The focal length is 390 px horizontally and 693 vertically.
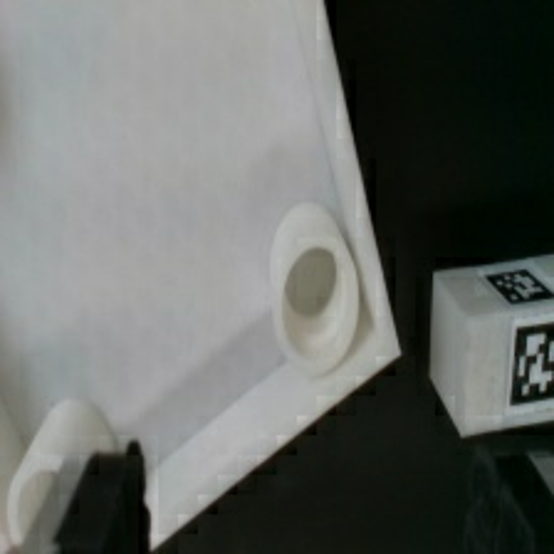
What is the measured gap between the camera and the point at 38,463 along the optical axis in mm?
146

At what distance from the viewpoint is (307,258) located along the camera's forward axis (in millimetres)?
164

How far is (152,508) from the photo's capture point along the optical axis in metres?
0.160

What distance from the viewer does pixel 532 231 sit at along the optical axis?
0.178m

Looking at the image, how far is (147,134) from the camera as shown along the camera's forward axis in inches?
6.03

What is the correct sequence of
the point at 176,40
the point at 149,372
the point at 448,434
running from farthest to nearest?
1. the point at 448,434
2. the point at 149,372
3. the point at 176,40

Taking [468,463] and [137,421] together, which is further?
[468,463]

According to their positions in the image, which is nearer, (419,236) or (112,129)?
(112,129)

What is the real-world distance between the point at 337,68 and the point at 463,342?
0.080 metres

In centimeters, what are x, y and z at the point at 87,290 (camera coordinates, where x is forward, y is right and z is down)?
(16.2, -8.0, 0.4)

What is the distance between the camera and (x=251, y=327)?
0.170 metres

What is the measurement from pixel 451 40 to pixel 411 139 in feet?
0.086

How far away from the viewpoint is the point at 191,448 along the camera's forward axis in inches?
6.81

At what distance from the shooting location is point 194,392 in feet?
0.570

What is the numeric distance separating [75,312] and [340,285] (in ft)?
0.359

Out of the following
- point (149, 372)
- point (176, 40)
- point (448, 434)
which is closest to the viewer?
point (176, 40)

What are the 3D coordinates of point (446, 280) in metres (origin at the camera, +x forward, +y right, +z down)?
(0.172, 0.073, 0.002)

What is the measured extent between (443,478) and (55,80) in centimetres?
20.1

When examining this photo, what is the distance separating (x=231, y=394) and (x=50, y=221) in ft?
0.273

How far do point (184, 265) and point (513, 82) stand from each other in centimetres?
14.5

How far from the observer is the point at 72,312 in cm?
16.3

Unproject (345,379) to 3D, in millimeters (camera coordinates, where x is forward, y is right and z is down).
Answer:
(152, 25, 23)

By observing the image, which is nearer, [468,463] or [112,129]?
[112,129]
